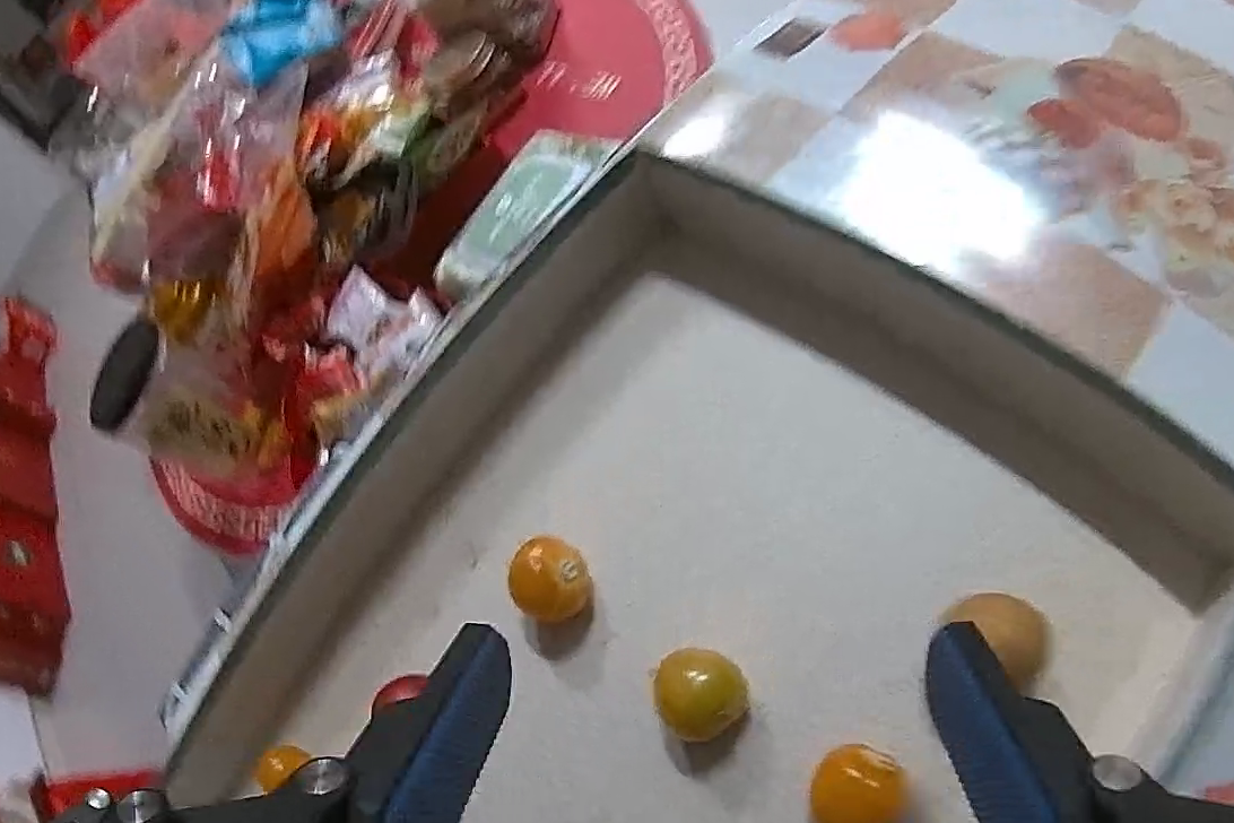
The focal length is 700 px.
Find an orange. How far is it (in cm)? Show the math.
Position in the image: (548, 579)
Endpoints: (528, 540), (568, 620)
Apparent span = √((568 - 528)² + (620 - 540)²) = 89 px
Actual span ≈ 2.3 cm
Distance = focal length × actual span / apparent span = 700 × 2.3 / 89 = 18.1 cm
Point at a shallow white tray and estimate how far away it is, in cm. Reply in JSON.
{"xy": [787, 445], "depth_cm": 18.7}
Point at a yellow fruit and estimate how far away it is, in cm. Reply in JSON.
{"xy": [698, 685], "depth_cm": 15.0}
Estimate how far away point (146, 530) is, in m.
1.010
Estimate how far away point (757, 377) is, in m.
0.197
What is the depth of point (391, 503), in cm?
20.0
